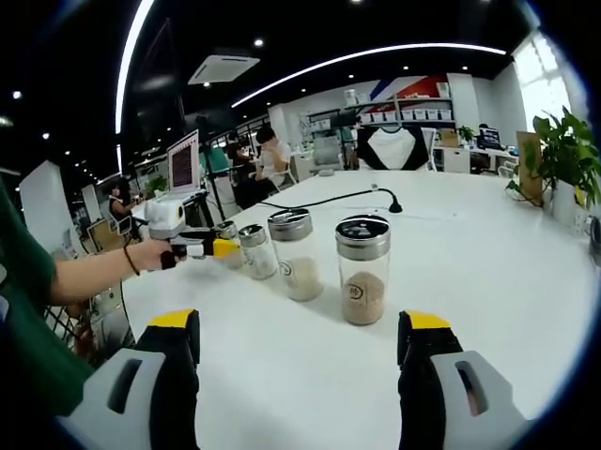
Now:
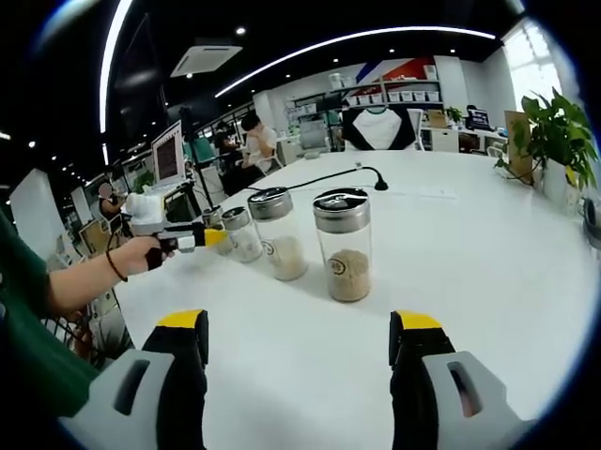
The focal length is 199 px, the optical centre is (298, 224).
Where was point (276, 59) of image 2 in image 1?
[292, 73]
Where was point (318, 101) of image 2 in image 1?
[333, 117]
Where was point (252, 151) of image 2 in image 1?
[265, 164]
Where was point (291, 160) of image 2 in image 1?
[304, 176]
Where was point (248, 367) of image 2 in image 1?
[258, 384]
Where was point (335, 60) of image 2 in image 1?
[351, 76]
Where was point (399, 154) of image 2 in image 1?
[413, 175]
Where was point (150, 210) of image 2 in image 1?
[165, 217]
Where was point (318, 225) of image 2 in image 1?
[339, 251]
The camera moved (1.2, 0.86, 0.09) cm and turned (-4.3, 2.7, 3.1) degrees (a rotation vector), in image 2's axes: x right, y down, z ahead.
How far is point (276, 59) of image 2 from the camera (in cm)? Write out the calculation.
In image 1: (292, 73)
Lens distortion: too large to triangulate
Depth ≈ 308.3 cm
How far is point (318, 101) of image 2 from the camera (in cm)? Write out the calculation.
In image 1: (333, 117)
Lens distortion: too large to triangulate
Depth ≈ 346.0 cm
